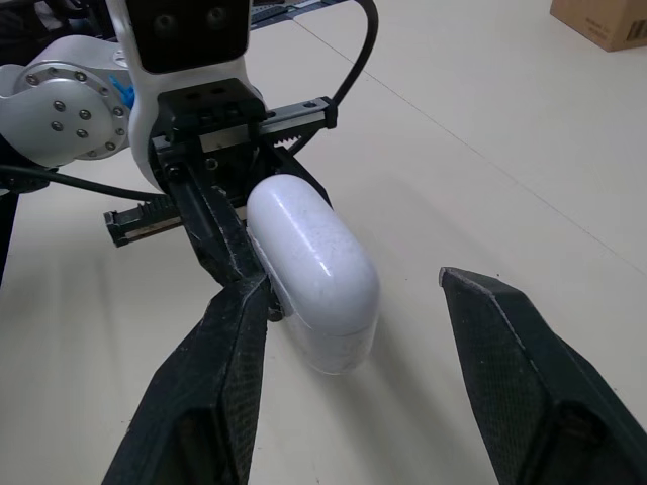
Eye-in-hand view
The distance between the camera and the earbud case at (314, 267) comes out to 3.4 inches.
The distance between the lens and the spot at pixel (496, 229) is 10.9 inches.
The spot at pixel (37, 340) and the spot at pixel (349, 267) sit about 10.7 inches from each other.
